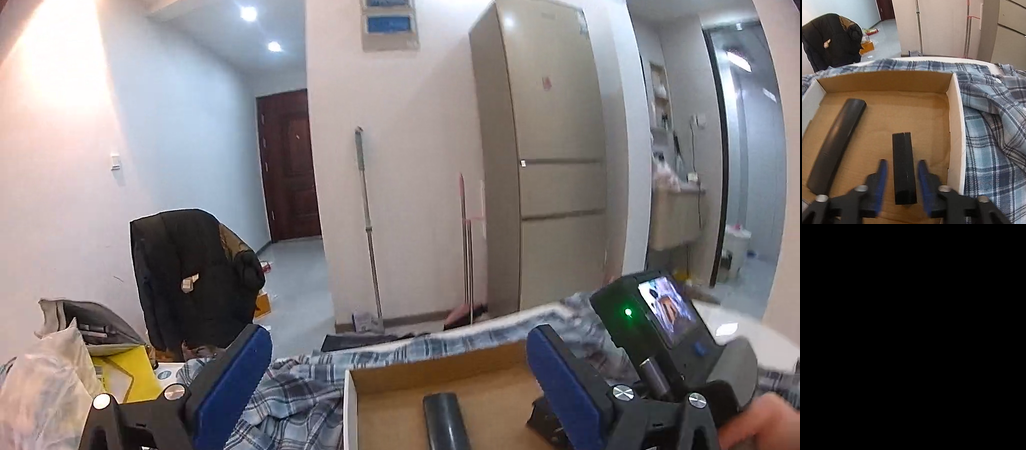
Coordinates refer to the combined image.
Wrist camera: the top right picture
Input: The short black rectangular block at (904, 168) — depth?
A) 8.6 in
B) 16.9 in
C) 33.6 in
D) 4.3 in
Output: D
Input: is the short black rectangular block at (904, 168) thinner than 2 in across
A) Yes
B) No
Output: A
